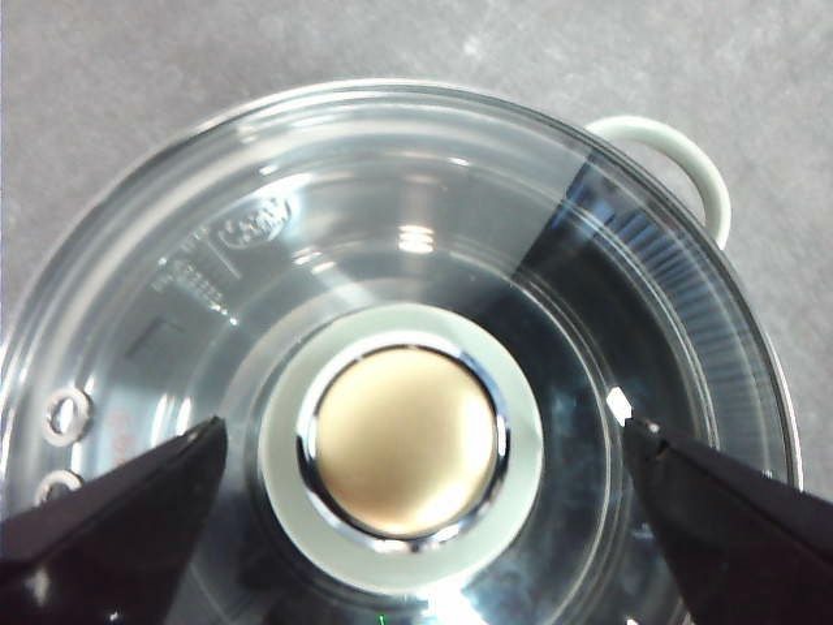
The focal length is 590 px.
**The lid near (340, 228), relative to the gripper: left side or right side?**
Left

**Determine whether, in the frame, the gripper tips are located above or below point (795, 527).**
Above

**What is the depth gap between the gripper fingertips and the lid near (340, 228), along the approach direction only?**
4.5 in

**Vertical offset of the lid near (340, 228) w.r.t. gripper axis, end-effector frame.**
0.8 in up

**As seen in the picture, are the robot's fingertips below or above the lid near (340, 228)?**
Below

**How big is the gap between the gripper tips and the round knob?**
0.2 in

